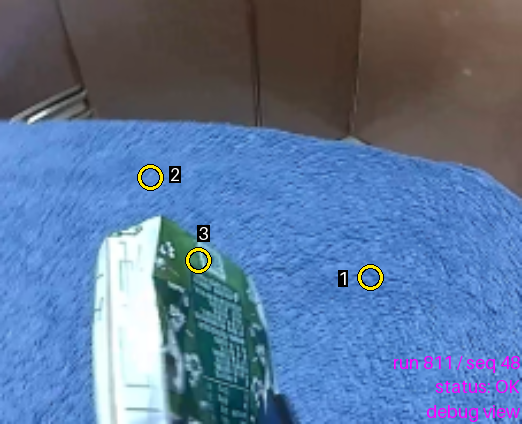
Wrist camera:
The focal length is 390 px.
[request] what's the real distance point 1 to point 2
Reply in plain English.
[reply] The 3D distance between point 1 and point 2 comes to 127 mm.
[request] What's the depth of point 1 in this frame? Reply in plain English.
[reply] The camera depth at point 1 is 164 mm.
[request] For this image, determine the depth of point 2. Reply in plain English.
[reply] As far as I can tell, point 2 is 214 mm from the camera.
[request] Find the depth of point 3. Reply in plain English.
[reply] The estimated depth of point 3 from the camera is 98 mm.
